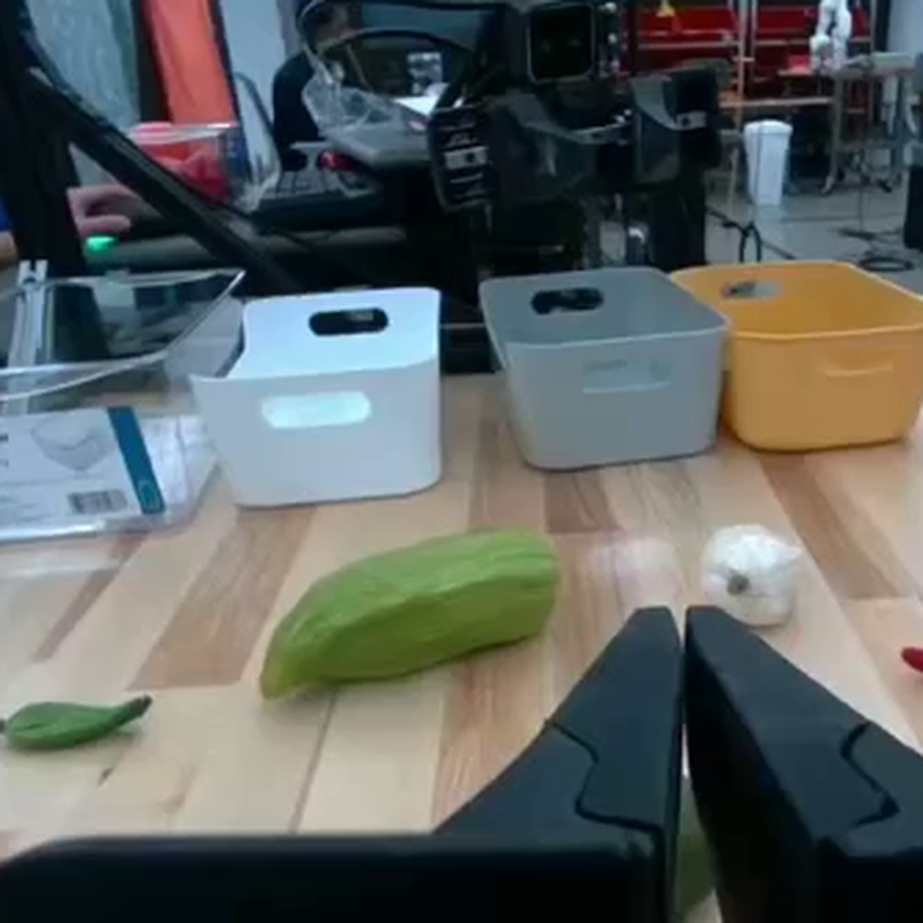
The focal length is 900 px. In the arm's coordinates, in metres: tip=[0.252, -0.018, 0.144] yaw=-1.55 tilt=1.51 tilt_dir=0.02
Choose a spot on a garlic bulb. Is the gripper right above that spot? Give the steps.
Garlic bulb: pixel (753, 556)
Going straight down, the gripper lands: below the image
Offset right in the image ≈ 0.053 m
Offset up in the image ≈ 0.243 m
Image right, in the arm's axes = (cos(yaw), sin(yaw)) = (cos(-1.55), sin(-1.55)) = (0.021, -1.000)
Image up, in the arm's axes = (-sin(yaw), cos(yaw)) = (1.000, 0.021)
Move = offset right × image right + offset up × image up = 0.053 × (0.021, -1.000) + 0.243 × (1.000, 0.021) = (0.244, -0.048) m
New position = tip + move = (0.252, -0.018) + (0.244, -0.048) = (0.496, -0.066) m
Length of the move = √(0.244² + (-0.048)²) = 0.249 m
Lined up (within 0.02 m)? 0.249 ≥ 0.02, so no
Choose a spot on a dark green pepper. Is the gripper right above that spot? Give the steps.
Dark green pepper: pixel (51, 725)
Going straight down, the gripper lands: below the image
Offset right in the image ≈ -0.220 m
Offset up in the image ≈ 0.177 m
Image right, in the arm's axes = (cos(yaw), sin(yaw)) = (cos(-1.55), sin(-1.55)) = (0.021, -1.000)
Image up, in the arm's axes = (-sin(yaw), cos(yaw)) = (1.000, 0.021)
Move = offset right × image right + offset up × image up = -0.220 × (0.021, -1.000) + 0.177 × (1.000, 0.021) = (0.172, 0.224) m
New position = tip + move = (0.252, -0.018) + (0.172, 0.224) = (0.424, 0.206) m
Length of the move = √(0.172² + 0.224²) = 0.282 m
Lined up (within 0.02 m)? 0.282 ≥ 0.02, so no
